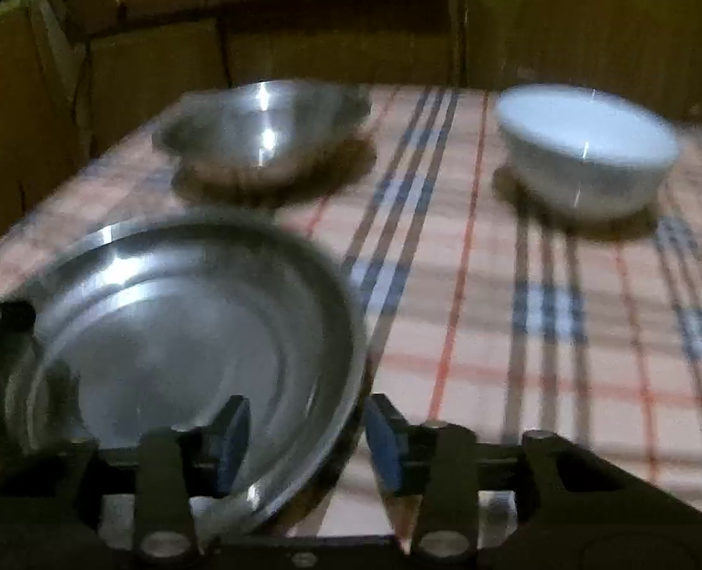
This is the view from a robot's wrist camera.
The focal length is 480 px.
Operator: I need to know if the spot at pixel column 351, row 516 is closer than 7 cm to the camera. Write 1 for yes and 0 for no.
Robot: 0
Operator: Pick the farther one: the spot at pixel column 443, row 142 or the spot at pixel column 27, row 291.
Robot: the spot at pixel column 443, row 142
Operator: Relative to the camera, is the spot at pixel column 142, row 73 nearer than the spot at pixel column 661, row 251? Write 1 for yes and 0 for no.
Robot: 0
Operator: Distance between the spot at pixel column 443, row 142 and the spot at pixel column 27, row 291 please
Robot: 33.0 cm
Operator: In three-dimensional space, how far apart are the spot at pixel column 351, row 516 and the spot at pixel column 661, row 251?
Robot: 25.3 cm
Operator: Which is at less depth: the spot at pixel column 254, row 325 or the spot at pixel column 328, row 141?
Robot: the spot at pixel column 254, row 325
